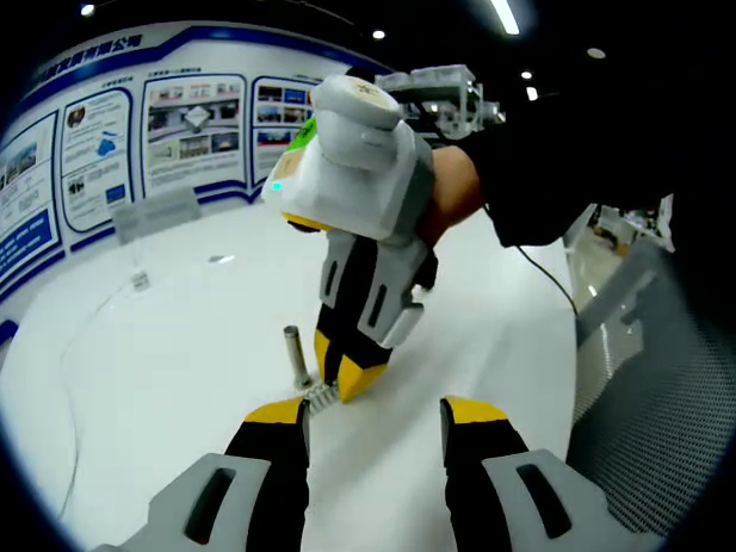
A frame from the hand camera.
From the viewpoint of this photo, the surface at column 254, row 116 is 70.0 inches away.
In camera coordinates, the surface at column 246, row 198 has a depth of 81.3 inches.
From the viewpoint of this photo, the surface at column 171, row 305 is 11.5 inches away.
